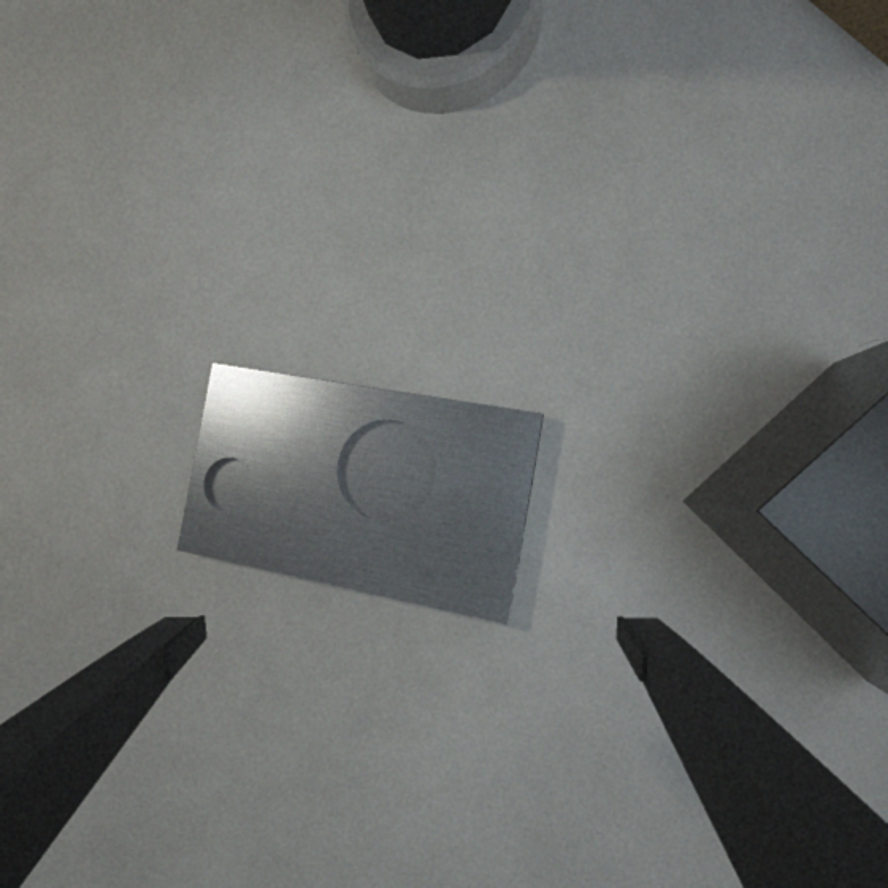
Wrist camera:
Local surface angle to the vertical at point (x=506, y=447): 90°
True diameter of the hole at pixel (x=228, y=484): 25 millimetres
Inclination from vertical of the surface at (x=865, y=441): 90°
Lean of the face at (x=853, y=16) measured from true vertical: 0°
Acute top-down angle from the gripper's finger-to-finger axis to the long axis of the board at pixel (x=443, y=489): 10°
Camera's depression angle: 79°
